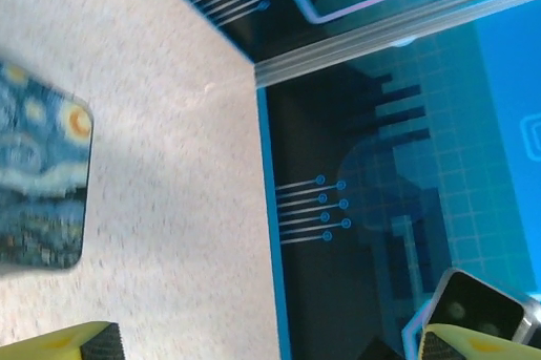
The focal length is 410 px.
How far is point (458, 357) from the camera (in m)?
0.075
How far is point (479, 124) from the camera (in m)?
0.687
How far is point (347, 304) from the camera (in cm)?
73.4
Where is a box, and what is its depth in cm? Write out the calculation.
Pixel: (0, 163)
Opposite edges: (9, 63), (9, 265)
Size in pixels = 265 - 63 = 202 px
Actual size ≈ 12.9 cm
Distance from the camera = focal length * actual size / size in pixels = 410 * 12.9 / 202 = 26.2 cm
